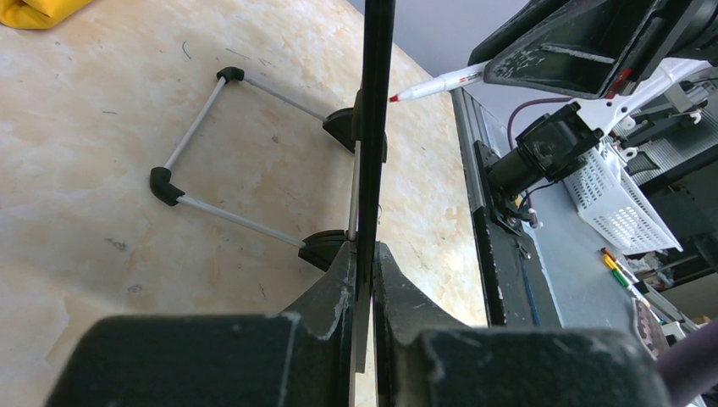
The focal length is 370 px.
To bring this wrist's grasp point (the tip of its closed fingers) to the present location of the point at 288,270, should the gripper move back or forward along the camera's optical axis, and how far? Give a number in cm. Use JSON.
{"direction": "forward", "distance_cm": 9.8}

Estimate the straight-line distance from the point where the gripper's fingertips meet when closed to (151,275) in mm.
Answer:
120

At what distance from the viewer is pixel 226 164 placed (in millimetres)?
263

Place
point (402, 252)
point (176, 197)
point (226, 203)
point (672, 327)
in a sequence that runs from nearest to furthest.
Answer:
point (176, 197) < point (226, 203) < point (402, 252) < point (672, 327)

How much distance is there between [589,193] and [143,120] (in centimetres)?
89.5

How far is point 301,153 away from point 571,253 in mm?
553

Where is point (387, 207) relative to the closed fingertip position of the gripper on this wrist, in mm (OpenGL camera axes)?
(22, 15, -216)

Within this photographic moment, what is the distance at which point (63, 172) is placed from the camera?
18.9 centimetres

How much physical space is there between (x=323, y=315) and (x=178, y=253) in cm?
16.0

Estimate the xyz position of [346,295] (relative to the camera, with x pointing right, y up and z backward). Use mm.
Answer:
(-5, -23, -93)

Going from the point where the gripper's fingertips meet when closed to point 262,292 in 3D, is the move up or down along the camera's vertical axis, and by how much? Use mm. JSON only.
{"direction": "down", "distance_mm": 35}

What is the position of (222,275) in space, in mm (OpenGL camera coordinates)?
(-84, -43, -214)

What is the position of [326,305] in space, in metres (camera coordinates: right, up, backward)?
(-0.009, -0.023, -0.084)

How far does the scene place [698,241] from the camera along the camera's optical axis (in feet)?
10.70

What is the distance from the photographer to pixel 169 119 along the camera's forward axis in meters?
0.25

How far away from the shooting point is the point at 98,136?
0.21 metres

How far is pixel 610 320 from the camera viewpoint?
591 millimetres

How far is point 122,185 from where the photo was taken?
20.6 cm

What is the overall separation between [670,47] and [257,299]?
286mm

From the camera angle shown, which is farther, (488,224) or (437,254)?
(488,224)

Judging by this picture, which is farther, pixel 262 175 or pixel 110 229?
pixel 262 175

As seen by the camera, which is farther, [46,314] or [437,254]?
[437,254]

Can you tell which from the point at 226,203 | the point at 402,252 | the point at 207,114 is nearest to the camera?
the point at 226,203

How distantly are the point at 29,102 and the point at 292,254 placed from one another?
0.563ft

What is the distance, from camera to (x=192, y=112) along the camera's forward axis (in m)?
0.27

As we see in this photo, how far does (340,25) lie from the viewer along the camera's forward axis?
0.56 metres

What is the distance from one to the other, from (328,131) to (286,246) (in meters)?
0.15
